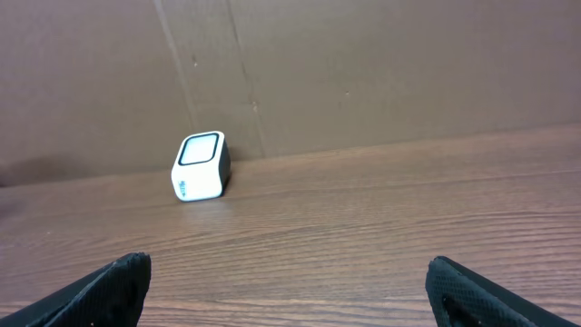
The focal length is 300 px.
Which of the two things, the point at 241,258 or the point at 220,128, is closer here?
the point at 241,258

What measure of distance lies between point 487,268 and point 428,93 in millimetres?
358

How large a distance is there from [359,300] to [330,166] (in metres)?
0.299

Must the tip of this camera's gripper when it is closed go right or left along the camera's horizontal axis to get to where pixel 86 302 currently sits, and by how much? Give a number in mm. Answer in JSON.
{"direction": "left", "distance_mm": 47}

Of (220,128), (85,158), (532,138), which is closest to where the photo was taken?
(532,138)

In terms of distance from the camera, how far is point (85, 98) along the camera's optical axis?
682mm

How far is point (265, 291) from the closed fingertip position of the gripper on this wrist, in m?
0.256

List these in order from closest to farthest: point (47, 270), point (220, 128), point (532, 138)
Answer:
point (47, 270) → point (532, 138) → point (220, 128)

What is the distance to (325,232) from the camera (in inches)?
15.47

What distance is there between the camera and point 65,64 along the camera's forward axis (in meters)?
0.654

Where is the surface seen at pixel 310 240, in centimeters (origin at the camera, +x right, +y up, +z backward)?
(3.0, -10.2, -38.7)

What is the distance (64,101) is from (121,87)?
0.560 feet

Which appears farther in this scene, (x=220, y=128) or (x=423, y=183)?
(x=220, y=128)

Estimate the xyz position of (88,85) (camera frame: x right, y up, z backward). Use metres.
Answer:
(-0.456, 0.175, -0.667)

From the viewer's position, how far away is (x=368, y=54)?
54.2 centimetres

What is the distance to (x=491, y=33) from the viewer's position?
49.8cm

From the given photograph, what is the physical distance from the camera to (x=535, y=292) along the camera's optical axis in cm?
26.6

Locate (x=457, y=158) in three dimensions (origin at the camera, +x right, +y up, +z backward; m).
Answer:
(0.291, 0.007, -0.502)

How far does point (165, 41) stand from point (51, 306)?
62.8 centimetres

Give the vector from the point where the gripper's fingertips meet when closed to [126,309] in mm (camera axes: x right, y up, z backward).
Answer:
(-46, -8, 11)

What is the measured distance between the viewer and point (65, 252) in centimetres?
46.7

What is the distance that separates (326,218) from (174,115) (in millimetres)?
432

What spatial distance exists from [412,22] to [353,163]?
0.880ft

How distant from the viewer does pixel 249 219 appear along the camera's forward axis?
45.5 centimetres

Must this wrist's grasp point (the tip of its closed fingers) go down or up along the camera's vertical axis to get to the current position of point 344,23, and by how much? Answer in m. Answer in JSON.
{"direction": "up", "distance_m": 0.285}

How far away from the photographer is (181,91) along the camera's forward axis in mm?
632

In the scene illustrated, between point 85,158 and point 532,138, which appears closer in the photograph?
point 532,138
